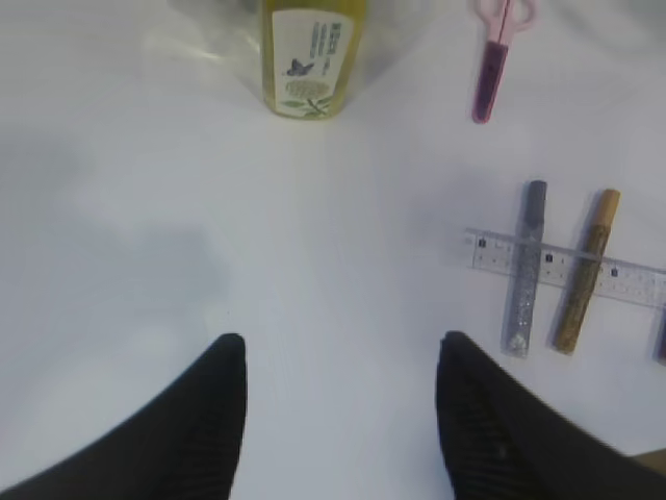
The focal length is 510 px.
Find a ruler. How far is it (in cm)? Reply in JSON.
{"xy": [635, 283], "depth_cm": 38.8}
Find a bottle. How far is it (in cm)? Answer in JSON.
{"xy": [310, 36], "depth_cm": 28.2}
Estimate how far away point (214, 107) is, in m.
0.378
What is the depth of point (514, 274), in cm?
37.5
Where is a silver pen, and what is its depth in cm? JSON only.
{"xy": [528, 257], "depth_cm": 37.4}
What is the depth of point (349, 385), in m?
0.346
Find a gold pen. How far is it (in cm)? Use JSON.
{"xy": [584, 283], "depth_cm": 37.2}
